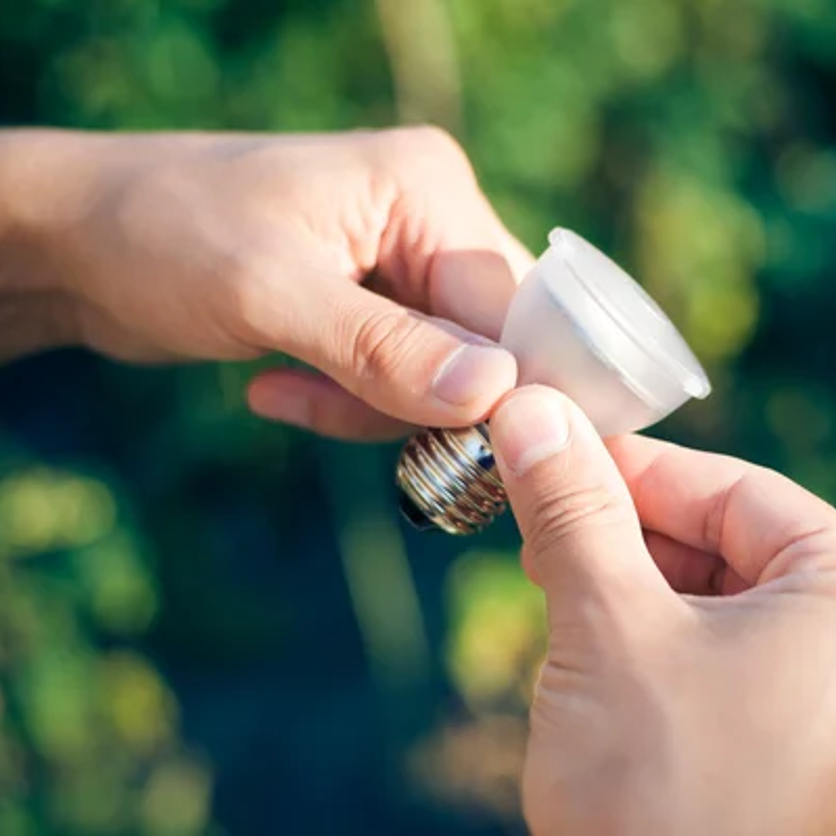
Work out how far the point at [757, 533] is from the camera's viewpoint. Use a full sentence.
As far as I can tell, the point at [757, 533] is 454 mm from the camera.
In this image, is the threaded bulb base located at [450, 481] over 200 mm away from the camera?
Yes.
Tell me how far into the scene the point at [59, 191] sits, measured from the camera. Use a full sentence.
In camera coordinates, the point at [59, 191] has a depth of 523 mm.
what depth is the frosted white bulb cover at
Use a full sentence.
The z-distance from the camera to the frosted white bulb cover is 415 mm.
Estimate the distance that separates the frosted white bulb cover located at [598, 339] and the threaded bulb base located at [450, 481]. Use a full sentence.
A straight line from the frosted white bulb cover located at [598, 339] to the threaded bulb base located at [450, 481] would be 55 mm long.
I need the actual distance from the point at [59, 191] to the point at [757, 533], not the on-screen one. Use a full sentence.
The real-world distance between the point at [59, 191] and the point at [757, 533] is approximately 217 mm.
